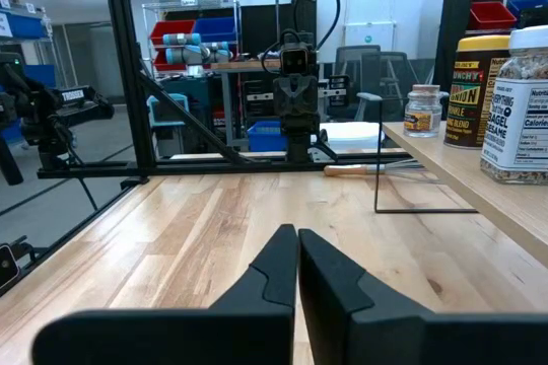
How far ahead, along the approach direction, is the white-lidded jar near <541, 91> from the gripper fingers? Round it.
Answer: Around 5 inches to go.
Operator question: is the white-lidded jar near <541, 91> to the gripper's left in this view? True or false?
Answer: False
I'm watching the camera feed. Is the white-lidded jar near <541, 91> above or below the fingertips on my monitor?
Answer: The white-lidded jar near <541, 91> appears above the fingertips in the image.
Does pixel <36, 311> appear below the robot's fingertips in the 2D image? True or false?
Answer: True.
